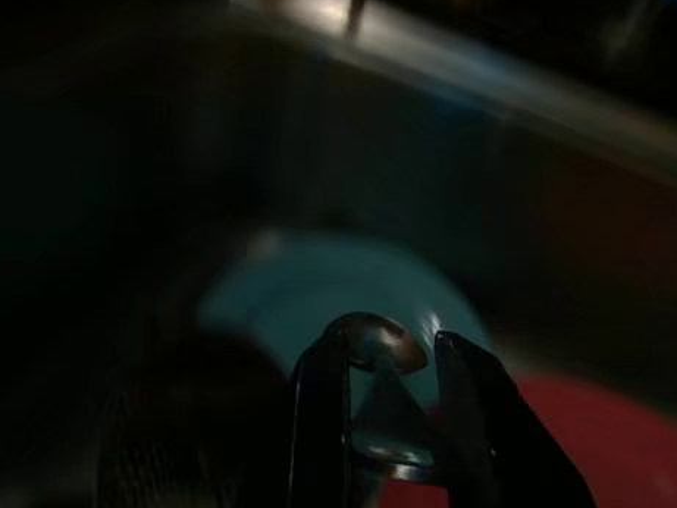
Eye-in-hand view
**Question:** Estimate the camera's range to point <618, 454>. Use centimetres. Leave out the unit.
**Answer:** 33.4

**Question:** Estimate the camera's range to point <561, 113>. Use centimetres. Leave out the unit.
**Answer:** 35.6

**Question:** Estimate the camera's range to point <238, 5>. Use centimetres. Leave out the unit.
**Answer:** 37.8

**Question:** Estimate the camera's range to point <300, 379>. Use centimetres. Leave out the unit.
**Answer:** 8.9

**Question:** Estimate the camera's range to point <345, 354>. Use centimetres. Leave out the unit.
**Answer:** 9.9

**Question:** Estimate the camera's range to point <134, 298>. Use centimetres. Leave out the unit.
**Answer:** 39.3

